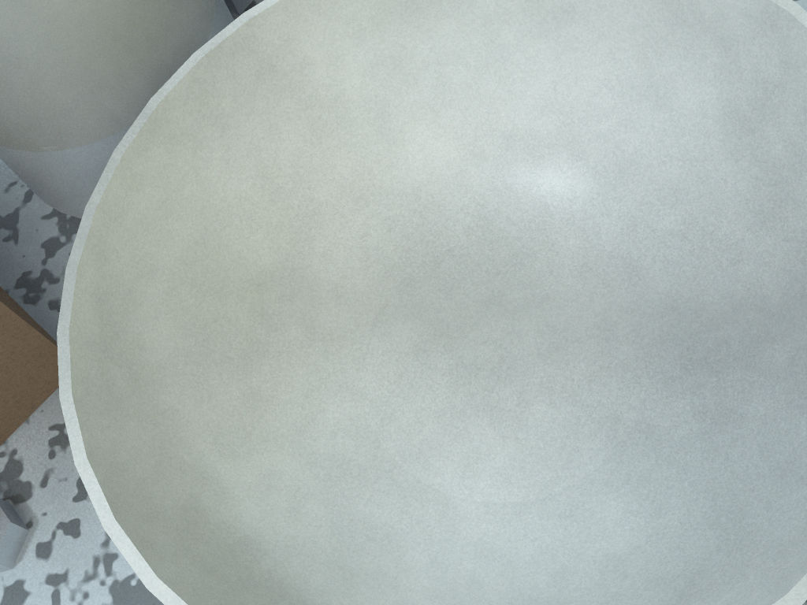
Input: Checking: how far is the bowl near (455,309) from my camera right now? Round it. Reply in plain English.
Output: The camera is separated from the bowl near (455,309) by 29 cm.
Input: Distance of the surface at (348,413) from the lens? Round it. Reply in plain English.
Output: The camera sees the surface at (348,413) at a depth of 29 cm.
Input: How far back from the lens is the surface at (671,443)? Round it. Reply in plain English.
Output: Seen from the camera, the surface at (671,443) lies at a depth of 26 cm.
